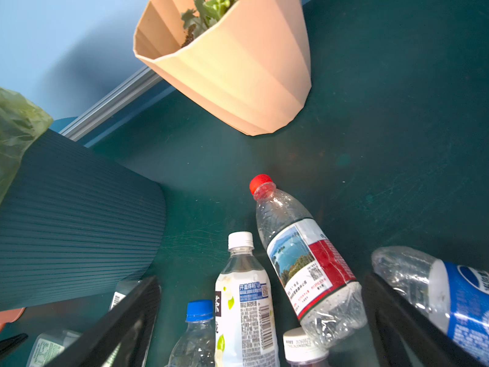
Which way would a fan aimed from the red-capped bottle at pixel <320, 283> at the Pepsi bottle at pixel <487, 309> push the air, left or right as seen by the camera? Right.
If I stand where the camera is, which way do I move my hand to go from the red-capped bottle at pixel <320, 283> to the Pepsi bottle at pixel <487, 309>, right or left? Right.
